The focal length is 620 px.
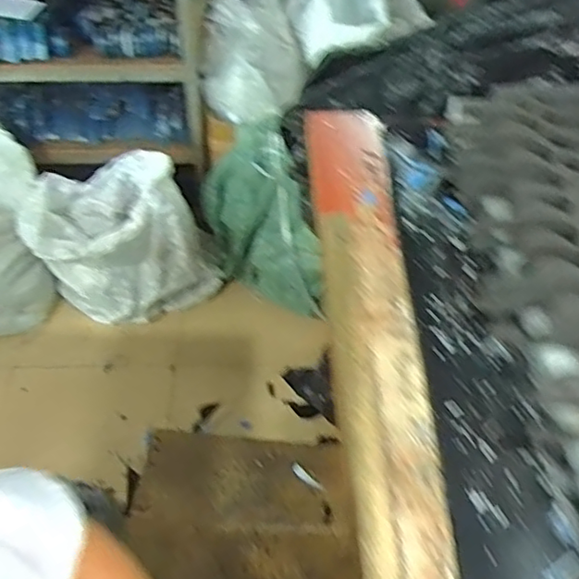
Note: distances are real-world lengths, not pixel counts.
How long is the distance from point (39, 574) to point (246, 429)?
146.1 centimetres

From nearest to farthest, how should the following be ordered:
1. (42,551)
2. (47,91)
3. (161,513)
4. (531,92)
(42,551) < (531,92) < (161,513) < (47,91)

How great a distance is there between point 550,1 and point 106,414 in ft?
4.837

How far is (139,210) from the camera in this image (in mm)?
1647

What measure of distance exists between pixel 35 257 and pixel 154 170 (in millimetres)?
410

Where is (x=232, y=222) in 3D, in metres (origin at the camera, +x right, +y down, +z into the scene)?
(-0.172, -0.203, 1.871)

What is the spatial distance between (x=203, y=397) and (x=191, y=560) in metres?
0.524

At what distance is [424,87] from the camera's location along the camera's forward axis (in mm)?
1085

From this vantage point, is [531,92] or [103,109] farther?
[103,109]

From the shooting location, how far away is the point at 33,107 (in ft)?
5.717

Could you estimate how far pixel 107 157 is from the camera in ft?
6.032

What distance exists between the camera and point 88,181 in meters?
1.757

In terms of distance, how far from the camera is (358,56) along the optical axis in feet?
3.834

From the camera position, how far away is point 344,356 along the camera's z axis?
65.2 cm

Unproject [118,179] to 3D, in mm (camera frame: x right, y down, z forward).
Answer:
(-477, -307, 1732)

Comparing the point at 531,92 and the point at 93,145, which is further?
the point at 93,145

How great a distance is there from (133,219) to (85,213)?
21.7 centimetres

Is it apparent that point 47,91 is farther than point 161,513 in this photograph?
Yes

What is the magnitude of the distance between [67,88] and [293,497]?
126.0cm

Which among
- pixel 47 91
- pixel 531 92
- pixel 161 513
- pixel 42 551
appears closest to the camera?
pixel 42 551

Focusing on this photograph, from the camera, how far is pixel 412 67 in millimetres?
1113

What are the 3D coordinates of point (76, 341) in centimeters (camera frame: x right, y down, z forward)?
(-63.7, 15.6, 184.8)

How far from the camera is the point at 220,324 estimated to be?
1930 millimetres
